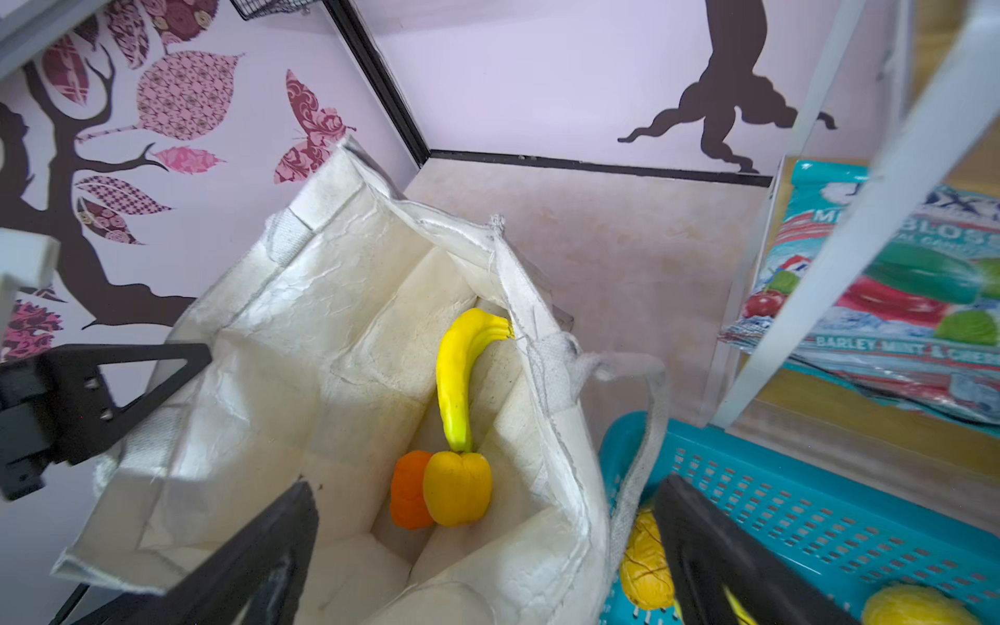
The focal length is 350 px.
Query: After a vertical cut through the gripper's center, which piece, right or left, should I keep to hold on to the round yellow fruit at 901,604?
Result: right
Query: Would shifting the gripper slightly leftward, as seen by the camera, bring it nearer to the round yellow fruit at 901,604?
Result: no
